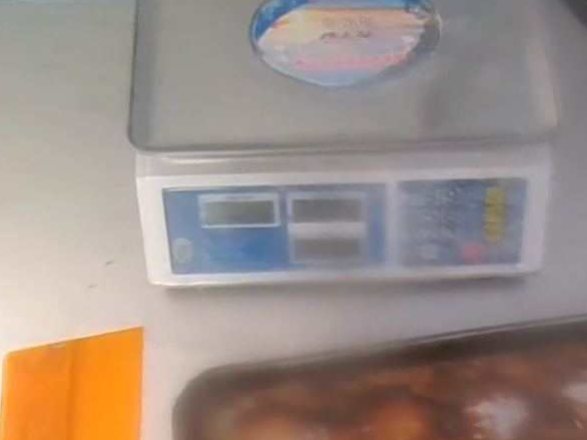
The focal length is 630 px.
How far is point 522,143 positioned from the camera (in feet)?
1.579

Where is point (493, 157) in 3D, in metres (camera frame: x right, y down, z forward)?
(0.160, -0.050, 0.488)

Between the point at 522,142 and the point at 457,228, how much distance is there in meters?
0.086

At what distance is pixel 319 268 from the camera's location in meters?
0.531

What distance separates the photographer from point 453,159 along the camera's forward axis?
0.493 metres

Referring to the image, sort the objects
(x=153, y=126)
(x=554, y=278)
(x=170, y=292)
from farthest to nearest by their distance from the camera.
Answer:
1. (x=554, y=278)
2. (x=170, y=292)
3. (x=153, y=126)

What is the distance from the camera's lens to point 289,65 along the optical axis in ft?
1.682

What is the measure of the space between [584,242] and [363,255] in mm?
293

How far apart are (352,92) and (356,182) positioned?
0.238ft

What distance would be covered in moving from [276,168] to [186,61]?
0.360 feet

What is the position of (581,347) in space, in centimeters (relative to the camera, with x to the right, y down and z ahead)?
(25.0, 11.1, 52.4)

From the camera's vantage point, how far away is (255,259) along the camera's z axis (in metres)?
0.529

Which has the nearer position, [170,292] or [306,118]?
[306,118]

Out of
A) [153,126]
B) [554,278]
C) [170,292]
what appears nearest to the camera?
[153,126]

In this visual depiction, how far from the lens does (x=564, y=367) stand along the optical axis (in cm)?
51.7

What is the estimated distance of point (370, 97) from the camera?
0.503m

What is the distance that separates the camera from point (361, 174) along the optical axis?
19.69 inches

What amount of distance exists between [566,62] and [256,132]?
34.8cm

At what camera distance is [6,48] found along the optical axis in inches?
23.66

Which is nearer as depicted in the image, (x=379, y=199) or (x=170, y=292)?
(x=379, y=199)

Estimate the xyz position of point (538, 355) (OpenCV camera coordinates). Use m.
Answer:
(0.210, 0.117, 0.521)

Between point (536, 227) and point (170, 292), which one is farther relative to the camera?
point (170, 292)

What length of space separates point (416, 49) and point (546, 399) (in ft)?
1.030
